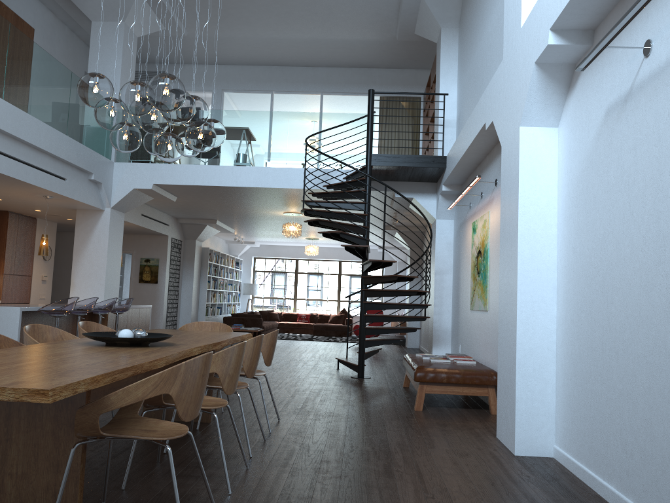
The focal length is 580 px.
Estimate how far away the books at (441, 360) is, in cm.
679.8
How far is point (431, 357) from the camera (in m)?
7.045
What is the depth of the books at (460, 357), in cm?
708.9
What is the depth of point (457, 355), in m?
7.384
